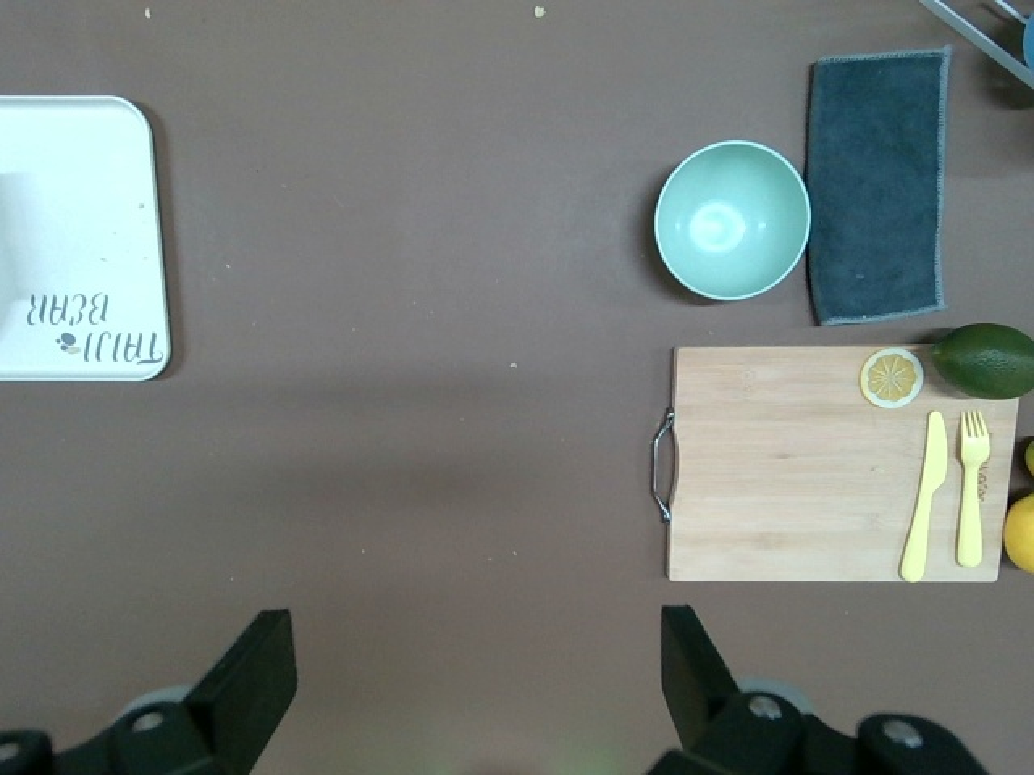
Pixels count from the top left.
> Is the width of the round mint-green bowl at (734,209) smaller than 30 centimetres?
yep
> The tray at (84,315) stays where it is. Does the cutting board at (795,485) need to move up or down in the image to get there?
up
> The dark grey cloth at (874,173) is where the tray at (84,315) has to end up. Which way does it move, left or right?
right
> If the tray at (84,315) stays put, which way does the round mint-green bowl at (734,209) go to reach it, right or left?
left
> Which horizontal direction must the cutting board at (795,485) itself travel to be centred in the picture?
left
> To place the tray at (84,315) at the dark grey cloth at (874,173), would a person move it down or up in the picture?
up
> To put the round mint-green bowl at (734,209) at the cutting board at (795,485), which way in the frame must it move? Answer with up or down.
down
